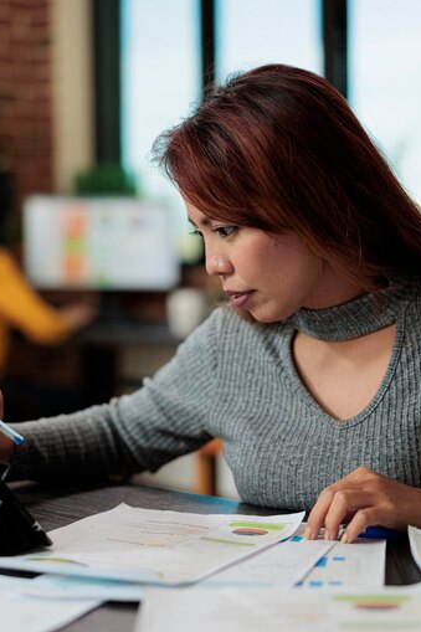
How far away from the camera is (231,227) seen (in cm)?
125

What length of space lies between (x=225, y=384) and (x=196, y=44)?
118 inches

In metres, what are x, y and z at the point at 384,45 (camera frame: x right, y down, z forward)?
(0.65, -1.02, 3.60)

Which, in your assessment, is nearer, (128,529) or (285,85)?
(128,529)

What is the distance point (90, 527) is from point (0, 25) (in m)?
3.65

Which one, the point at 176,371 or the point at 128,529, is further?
the point at 176,371

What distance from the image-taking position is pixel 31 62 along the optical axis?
14.5 ft

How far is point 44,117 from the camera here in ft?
14.5

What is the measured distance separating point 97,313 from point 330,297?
288cm

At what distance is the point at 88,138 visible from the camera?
4.53 m

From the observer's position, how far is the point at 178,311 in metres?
3.62

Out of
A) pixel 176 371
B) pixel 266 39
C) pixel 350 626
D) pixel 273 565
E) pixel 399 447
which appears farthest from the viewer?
pixel 266 39

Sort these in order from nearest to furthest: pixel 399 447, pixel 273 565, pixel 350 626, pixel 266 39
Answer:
1. pixel 350 626
2. pixel 273 565
3. pixel 399 447
4. pixel 266 39

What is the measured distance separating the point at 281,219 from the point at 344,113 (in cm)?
17

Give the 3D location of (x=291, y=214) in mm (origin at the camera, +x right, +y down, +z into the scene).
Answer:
(104, -132, 1237)

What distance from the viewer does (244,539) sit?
102cm

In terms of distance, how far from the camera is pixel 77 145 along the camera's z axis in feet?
14.7

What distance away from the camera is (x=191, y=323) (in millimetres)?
3585

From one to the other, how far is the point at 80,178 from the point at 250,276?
3214 millimetres

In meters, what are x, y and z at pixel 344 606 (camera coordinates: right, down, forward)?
(0.10, 0.23, 0.75)

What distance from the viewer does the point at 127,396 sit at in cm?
152

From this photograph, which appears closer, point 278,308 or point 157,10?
point 278,308

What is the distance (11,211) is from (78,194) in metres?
0.73
